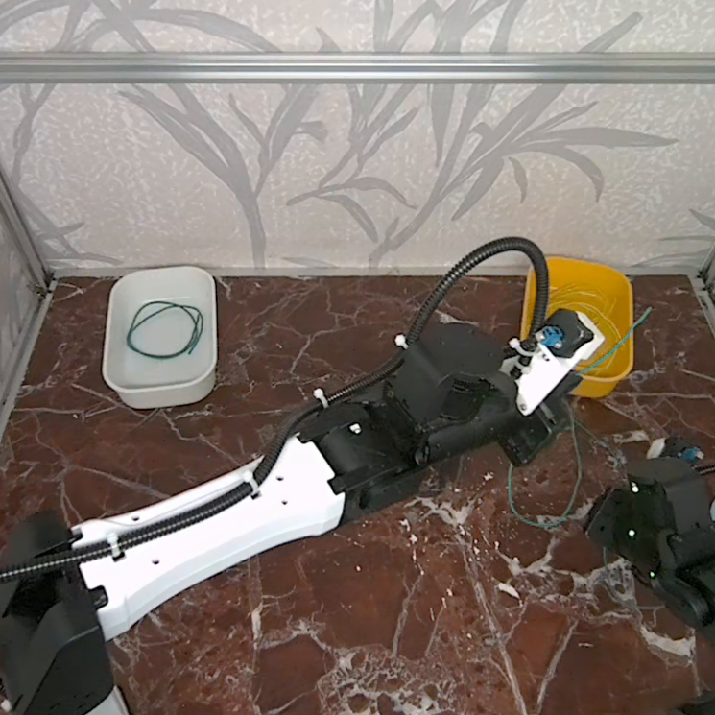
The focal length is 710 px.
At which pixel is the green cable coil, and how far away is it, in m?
(149, 309), 1.174 m
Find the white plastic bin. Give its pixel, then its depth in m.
(160, 330), 1.151 m
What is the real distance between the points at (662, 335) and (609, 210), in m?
0.226
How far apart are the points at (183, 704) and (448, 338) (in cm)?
56.3
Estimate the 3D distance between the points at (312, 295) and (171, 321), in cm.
24.1
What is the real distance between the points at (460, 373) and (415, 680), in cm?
48.2
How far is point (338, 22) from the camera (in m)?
0.941
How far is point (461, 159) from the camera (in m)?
1.115
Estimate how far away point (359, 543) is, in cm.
92.6
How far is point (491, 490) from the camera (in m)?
0.978
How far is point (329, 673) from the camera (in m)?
0.826
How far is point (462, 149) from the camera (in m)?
1.097
